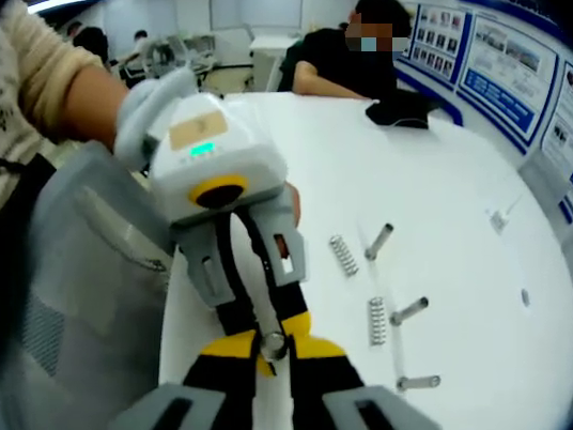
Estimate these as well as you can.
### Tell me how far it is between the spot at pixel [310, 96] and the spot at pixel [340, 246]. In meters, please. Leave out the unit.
0.52

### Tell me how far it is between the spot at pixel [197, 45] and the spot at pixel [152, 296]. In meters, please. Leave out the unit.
4.04

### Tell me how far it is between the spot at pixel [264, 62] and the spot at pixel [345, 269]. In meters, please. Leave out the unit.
2.36

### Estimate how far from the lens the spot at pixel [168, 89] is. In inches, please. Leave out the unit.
3

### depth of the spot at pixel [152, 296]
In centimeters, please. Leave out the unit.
26

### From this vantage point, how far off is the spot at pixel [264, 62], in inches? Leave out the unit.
76

